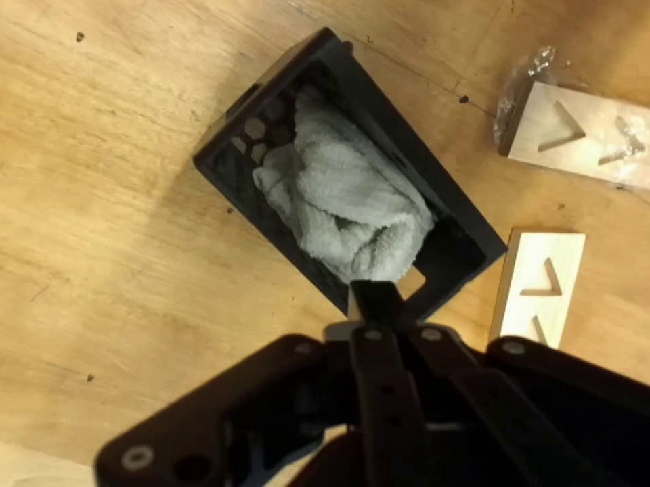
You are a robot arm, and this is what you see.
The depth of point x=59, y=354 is 35.8 cm.
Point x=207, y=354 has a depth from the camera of 38.0 cm.
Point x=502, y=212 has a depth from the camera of 38.8 cm.
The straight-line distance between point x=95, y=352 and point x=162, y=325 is 5.5 cm.
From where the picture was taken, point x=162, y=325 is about 36.5 cm away.
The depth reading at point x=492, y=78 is 35.5 cm.
